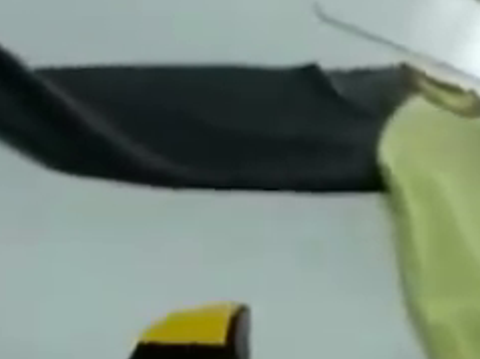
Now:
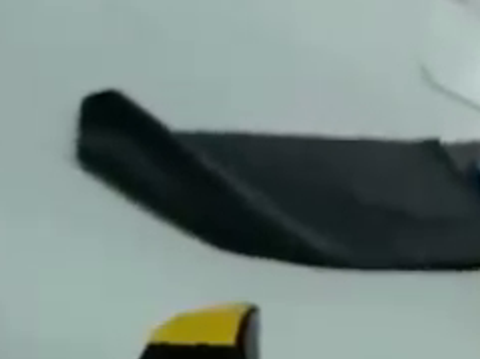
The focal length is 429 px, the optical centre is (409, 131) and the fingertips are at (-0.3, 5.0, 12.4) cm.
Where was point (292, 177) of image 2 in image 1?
[137, 104]
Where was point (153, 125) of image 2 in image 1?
[9, 62]
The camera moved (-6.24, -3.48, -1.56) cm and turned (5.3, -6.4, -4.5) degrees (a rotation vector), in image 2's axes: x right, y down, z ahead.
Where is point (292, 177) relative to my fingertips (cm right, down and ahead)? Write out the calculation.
Match in image 1: (137, 104)
Lens distortion: too large to triangulate
Depth ≈ 26.2 cm
Right of the camera ≈ -7.4 cm
Down from the camera ≈ 2.9 cm
Offset = (right, down, depth) − fingertips = (-7.4, 2.9, 26.2) − (-0.3, 5.0, 12.4) = (-7.1, -2.1, 13.8) cm
Between the fingers? no
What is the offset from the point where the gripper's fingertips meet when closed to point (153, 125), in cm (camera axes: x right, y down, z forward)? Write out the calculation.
Match in image 1: (9, 62)
Lens distortion: too large to triangulate
Depth ≈ 20.3 cm
Right of the camera ≈ -13.9 cm
Down from the camera ≈ -0.3 cm
Offset = (right, down, depth) − fingertips = (-13.9, -0.3, 20.3) − (-0.3, 5.0, 12.4) = (-13.6, -5.3, 7.9) cm
Between the fingers? no
